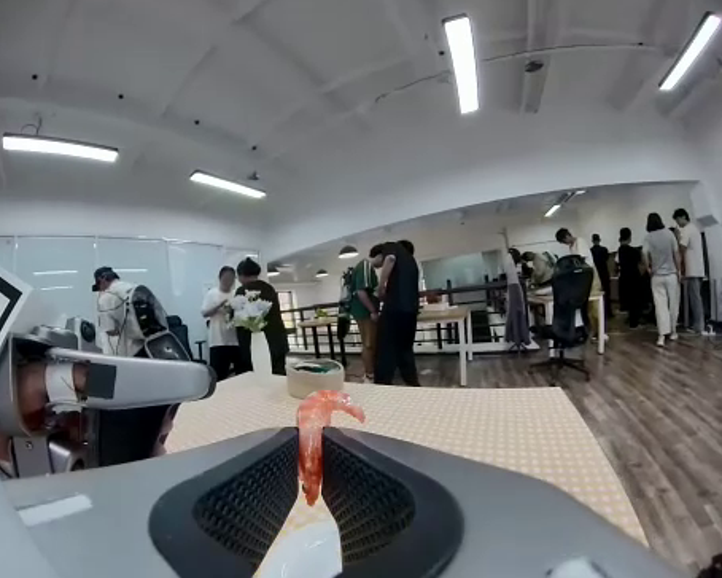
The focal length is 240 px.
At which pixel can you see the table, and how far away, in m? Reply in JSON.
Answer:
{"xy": [444, 445], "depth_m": 0.412}

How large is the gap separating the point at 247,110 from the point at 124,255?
8.485 feet

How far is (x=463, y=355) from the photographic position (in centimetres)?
236.0

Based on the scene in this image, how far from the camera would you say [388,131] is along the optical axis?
3588mm

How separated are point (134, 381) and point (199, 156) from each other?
4.19 metres

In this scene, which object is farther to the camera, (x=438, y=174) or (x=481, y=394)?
(x=438, y=174)

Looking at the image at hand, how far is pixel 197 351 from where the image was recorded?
119.85 inches

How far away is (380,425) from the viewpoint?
509mm

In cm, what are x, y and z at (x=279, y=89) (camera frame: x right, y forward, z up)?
(-87.3, 236.3, 244.5)

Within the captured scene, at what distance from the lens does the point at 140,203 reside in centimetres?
258.4

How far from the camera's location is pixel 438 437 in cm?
44.2

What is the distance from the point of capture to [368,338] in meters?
2.60

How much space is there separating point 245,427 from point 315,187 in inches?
176.80

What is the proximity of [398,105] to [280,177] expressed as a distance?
94.90 inches

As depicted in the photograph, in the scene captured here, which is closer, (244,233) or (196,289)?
(196,289)

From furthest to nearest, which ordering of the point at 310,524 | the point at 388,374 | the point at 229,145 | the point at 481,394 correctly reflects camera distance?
1. the point at 229,145
2. the point at 388,374
3. the point at 481,394
4. the point at 310,524

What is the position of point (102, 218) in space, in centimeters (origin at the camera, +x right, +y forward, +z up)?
(-339.5, 205.4, 104.7)

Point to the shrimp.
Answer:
(315, 411)

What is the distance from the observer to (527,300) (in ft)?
9.41
